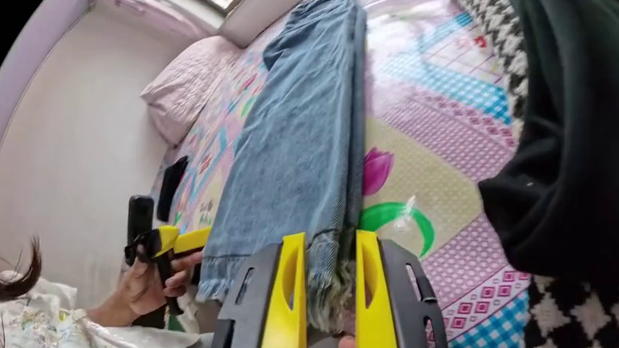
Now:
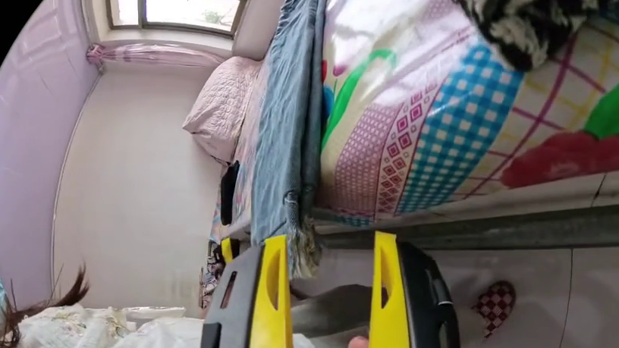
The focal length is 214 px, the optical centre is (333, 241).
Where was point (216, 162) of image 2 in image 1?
[163, 142]
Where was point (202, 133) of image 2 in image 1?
[158, 107]
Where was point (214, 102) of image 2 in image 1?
[181, 78]
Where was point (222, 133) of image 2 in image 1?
[178, 114]
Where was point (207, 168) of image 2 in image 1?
[152, 146]
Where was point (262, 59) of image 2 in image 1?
[244, 48]
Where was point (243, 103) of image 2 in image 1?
[209, 88]
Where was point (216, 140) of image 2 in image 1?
[170, 120]
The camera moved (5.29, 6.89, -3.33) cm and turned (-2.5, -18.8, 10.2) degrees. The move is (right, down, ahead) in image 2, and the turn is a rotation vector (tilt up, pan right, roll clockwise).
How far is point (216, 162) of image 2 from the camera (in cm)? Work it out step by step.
In image 1: (163, 142)
Lens distortion: too large to triangulate
Depth by eye ~ 206.6 cm
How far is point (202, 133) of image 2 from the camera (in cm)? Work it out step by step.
In image 1: (158, 107)
Lens distortion: too large to triangulate
Depth by eye ~ 160.4 cm
